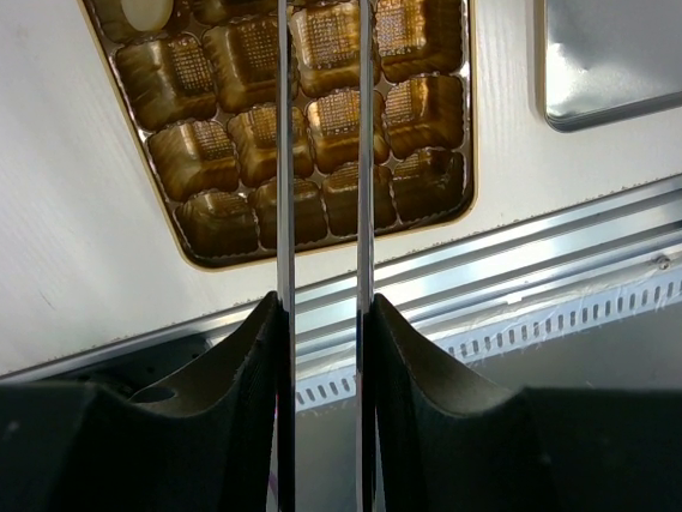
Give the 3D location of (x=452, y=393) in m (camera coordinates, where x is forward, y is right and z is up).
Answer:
(0.074, 0.017, -0.022)

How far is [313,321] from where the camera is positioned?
0.387 meters

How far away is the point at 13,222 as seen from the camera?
31.4 cm

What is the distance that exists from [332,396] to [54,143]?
29.9 centimetres

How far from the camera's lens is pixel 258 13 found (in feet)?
0.762

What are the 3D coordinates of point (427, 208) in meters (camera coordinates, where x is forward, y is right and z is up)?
(0.295, 0.054, 0.030)

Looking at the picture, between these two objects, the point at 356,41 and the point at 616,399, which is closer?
the point at 616,399

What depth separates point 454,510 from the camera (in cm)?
5.5

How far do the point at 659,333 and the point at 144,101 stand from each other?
0.475m

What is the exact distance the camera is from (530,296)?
0.400m

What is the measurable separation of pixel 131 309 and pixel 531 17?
0.345 m

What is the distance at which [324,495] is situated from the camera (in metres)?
0.509

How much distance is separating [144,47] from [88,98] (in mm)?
75

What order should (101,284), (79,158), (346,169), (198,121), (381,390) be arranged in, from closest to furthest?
1. (381,390)
2. (198,121)
3. (346,169)
4. (79,158)
5. (101,284)

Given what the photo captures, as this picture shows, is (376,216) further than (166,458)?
Yes

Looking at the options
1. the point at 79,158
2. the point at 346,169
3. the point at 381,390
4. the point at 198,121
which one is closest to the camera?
the point at 381,390

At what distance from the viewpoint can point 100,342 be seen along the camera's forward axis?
37.5 cm

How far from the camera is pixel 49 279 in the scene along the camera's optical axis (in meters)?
0.340

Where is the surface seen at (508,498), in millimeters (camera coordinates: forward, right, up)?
(40, 14, -20)

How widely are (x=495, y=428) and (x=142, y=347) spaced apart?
15.25 inches

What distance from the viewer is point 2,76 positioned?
26.6 centimetres
